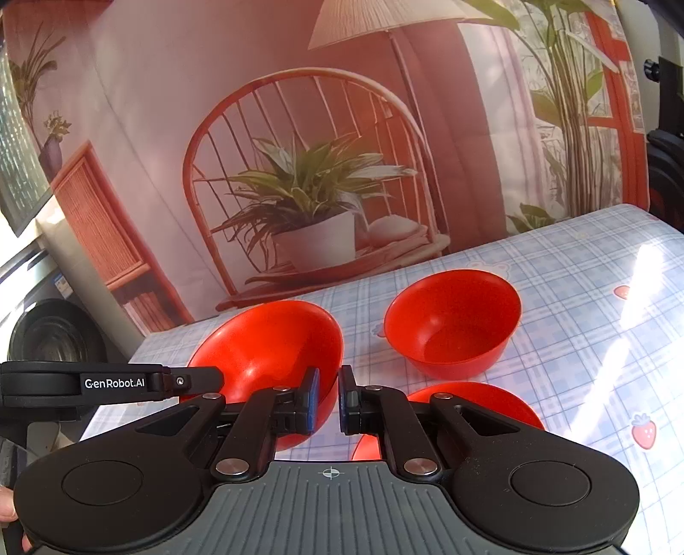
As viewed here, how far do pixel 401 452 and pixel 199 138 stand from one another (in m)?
0.520

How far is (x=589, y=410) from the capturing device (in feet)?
0.540

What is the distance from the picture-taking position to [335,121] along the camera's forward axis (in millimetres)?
416

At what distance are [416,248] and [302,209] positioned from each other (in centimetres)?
20.3

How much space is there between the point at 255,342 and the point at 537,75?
552 mm

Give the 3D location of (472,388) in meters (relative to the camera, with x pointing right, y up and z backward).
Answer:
(0.092, -0.058, -0.184)

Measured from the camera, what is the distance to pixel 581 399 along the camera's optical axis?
0.176m

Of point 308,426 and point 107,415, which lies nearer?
point 308,426

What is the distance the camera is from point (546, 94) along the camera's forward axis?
0.343 meters

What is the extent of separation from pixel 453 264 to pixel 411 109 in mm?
236

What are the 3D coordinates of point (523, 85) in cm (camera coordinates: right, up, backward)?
(30.4, 33.4, -34.5)

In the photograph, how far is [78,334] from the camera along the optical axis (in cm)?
102.6

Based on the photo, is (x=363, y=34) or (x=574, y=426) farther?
(x=363, y=34)

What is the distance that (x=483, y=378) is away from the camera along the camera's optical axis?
237 millimetres

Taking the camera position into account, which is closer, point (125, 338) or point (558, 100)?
point (558, 100)

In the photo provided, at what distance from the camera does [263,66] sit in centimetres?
36.7

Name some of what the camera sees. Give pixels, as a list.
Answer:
- washing machine [46,329]

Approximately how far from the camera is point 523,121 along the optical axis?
0.382 meters
